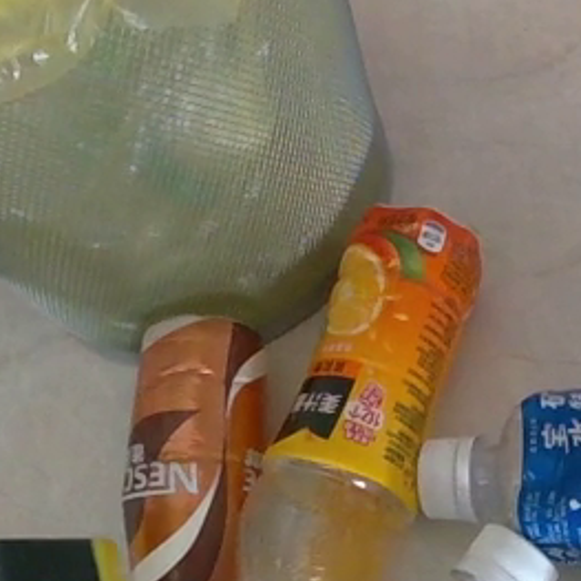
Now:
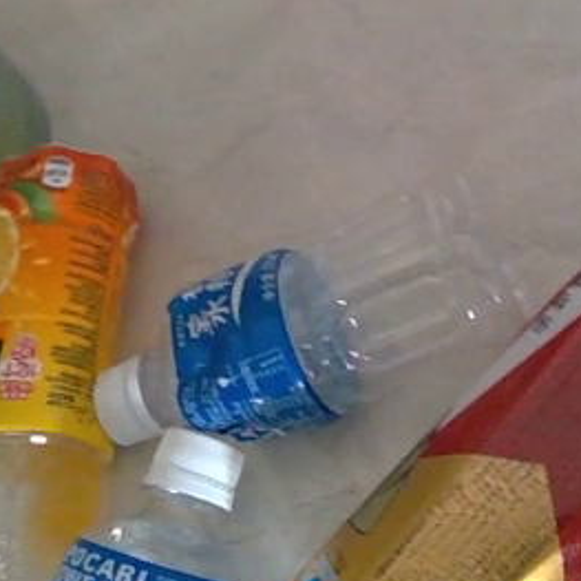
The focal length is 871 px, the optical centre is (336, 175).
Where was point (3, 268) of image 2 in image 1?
[364, 311]
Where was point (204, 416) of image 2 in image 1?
[542, 529]
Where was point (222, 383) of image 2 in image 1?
[572, 505]
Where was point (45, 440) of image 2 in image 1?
[369, 489]
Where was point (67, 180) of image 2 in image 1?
[439, 246]
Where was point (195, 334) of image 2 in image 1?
[548, 445]
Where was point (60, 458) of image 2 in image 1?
[377, 511]
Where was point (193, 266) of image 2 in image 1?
[515, 361]
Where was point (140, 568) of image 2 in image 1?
out of view
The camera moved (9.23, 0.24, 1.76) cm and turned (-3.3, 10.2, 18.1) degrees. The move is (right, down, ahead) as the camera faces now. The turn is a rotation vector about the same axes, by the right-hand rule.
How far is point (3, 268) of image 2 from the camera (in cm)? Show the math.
Match in image 1: (364, 311)
Lens distortion: small
Without the rotation = (364, 311) rotated by (3.3, -10.2, -18.1) degrees = (244, 270)
Disparity in x = 244 - 3 = 241 px
Pixels from centre = 244 - 336 = -92 px
Depth = (focal length · move right - pixels from centre · move ahead) / disparity = (871 · 9.23 - (-92) · 1.76) / 241 = (8039.33 - (-161.92)) / 241 = 8201.25 / 241 = 34.0 cm
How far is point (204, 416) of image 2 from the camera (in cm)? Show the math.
Match in image 1: (542, 529)
Lens distortion: small
Without the rotation = (542, 529) rotated by (3.3, -10.2, -18.1) degrees = (469, 408)
Disparity in x = 469 - 204 = 265 px
Pixels from centre = 469 - 336 = 133 px
Depth = (focal length · move right - pixels from centre · move ahead) / disparity = (871 · 9.23 - 133 · 1.76) / 265 = (8039.33 - 234.08) / 265 = 7805.25 / 265 = 29.5 cm
